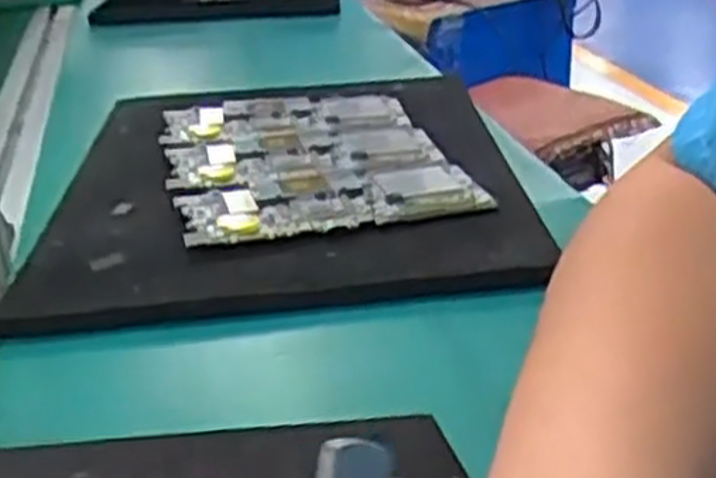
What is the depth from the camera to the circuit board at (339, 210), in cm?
54.1
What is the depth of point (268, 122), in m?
0.66
